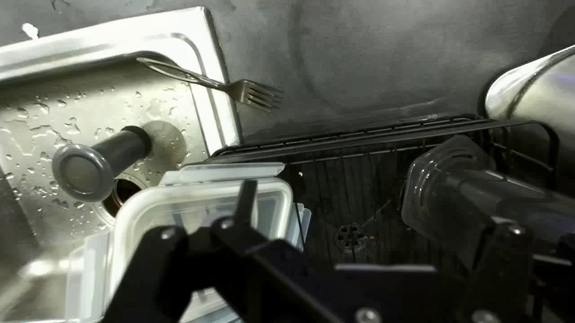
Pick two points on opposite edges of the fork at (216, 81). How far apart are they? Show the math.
Actual span ≈ 16.7 cm
Edge pixels: (142, 56), (280, 103)
Span in the image = √((280 - 142)² + (103 - 56)²) = 146 px
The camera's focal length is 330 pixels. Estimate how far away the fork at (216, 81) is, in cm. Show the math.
Depth = focal length × actual span / span in the image = 330 × 16.7 / 146 = 37.7 cm
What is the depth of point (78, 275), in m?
0.233
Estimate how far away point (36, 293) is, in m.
0.659
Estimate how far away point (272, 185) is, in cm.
32.9
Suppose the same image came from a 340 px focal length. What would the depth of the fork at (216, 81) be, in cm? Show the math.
Depth = focal length × actual span / span in the image = 340 × 16.7 / 146 = 38.9 cm
